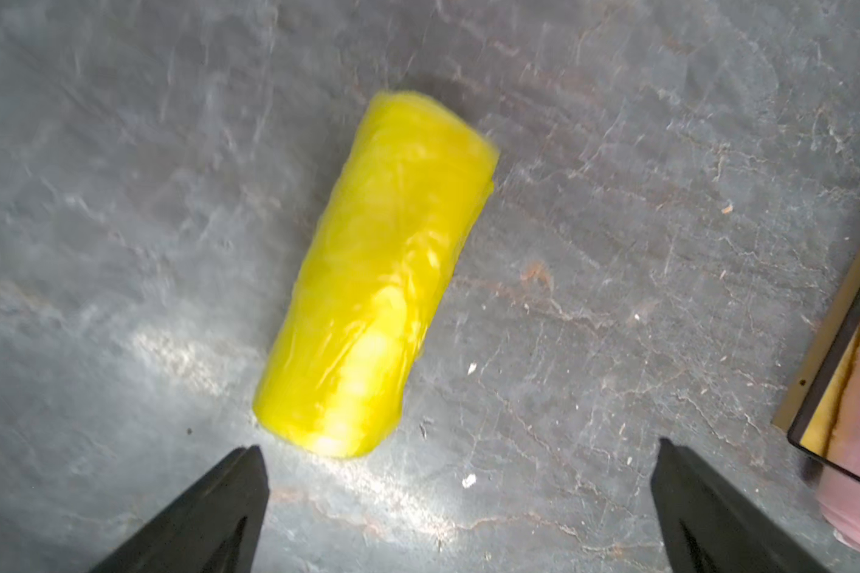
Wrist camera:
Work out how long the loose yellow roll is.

13.3 centimeters

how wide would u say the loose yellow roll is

5.5 centimeters

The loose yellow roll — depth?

15.5 centimeters

